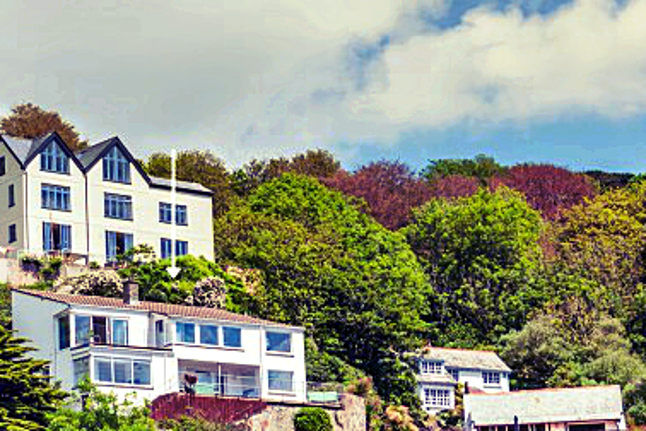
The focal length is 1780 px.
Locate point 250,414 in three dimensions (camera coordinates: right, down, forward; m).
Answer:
(-3.17, 8.68, 77.73)

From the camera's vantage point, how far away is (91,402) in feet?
245

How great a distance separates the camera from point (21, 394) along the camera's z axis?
229ft

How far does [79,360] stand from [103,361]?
3.52 feet

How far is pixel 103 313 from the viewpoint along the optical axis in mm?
79604

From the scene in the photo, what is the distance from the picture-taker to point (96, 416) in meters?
71.6

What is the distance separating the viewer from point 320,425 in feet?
257

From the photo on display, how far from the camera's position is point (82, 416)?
71.1 metres

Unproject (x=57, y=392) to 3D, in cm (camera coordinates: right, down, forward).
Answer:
(-1068, 711, 7172)

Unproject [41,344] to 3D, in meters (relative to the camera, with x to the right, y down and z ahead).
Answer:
(-12.60, 5.78, 80.00)

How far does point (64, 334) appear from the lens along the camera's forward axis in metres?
79.2

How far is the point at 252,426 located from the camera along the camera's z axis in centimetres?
7716

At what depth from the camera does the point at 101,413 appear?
7156 cm
